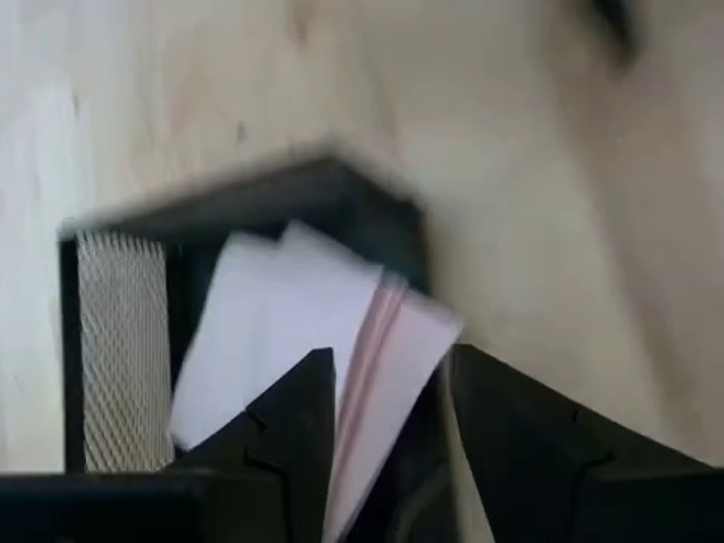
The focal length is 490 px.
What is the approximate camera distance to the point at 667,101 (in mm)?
119

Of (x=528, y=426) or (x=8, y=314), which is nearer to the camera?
(x=528, y=426)

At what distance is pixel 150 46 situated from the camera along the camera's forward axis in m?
0.198

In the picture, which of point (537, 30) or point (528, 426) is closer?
point (528, 426)

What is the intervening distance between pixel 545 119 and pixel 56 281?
21.0 centimetres

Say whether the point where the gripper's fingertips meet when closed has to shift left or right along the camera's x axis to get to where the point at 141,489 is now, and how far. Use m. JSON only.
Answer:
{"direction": "left", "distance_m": 0.022}

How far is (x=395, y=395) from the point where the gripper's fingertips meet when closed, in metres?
0.029

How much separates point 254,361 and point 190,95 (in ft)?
0.346

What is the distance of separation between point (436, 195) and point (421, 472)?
0.079 metres

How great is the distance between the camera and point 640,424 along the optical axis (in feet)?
0.385

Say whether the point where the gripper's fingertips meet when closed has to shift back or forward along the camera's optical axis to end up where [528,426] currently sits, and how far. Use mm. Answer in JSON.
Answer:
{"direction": "back", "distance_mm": 40}

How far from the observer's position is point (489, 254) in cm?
13.5

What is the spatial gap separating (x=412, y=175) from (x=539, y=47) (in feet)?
0.155

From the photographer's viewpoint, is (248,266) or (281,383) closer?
(281,383)

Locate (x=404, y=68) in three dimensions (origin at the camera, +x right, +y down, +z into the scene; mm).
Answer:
(13, -61, 149)

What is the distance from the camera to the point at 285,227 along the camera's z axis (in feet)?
0.515

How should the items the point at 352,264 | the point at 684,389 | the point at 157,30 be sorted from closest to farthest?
1. the point at 684,389
2. the point at 352,264
3. the point at 157,30

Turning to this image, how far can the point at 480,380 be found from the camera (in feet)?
0.285

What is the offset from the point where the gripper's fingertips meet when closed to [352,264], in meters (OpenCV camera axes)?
(-0.009, -0.022, 0.035)

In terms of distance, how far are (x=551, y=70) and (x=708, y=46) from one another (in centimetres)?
3.4

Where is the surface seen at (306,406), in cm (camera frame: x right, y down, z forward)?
(-0.9, 2.1, 7.5)

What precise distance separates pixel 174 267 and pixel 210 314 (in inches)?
1.15

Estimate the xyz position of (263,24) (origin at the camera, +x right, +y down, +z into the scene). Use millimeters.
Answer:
(-35, -88, 173)

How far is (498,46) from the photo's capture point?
137 mm

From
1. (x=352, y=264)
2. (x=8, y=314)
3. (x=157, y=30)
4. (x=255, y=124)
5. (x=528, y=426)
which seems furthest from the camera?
(x=8, y=314)

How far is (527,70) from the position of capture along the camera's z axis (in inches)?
5.25

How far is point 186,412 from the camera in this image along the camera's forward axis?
17.1 centimetres
